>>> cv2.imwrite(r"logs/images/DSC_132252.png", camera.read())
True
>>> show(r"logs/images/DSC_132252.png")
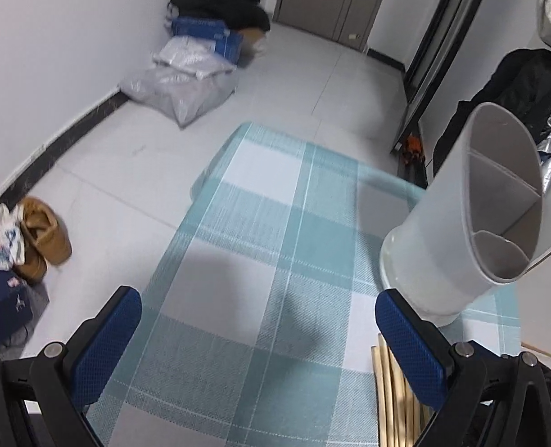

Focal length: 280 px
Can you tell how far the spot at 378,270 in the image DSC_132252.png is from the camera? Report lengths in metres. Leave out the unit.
0.258
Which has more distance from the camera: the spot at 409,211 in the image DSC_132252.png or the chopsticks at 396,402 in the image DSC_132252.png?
spot at 409,211 in the image DSC_132252.png
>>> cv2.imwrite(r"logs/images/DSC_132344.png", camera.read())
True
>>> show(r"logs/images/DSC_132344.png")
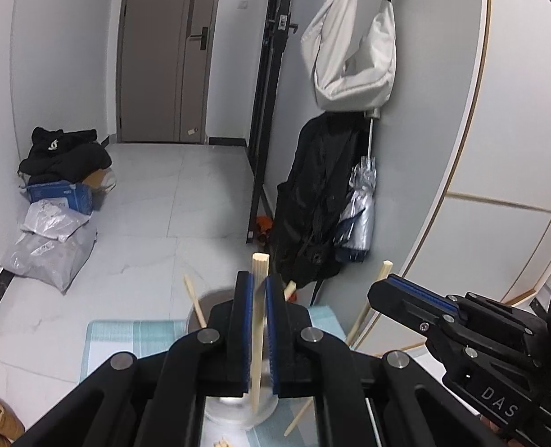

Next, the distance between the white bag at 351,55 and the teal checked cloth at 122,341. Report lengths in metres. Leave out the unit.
0.675
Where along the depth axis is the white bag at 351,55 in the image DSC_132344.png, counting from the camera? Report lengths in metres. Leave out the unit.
0.474
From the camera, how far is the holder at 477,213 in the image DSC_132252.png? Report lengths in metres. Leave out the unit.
0.189
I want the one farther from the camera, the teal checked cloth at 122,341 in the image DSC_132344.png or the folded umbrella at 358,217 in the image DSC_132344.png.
folded umbrella
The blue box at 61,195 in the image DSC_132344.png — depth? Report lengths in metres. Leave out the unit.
1.010
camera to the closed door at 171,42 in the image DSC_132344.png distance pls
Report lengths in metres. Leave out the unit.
1.883
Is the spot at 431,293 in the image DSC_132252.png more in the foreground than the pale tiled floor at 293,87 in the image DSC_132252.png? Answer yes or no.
yes
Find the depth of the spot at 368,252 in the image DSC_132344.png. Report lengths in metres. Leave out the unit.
0.618
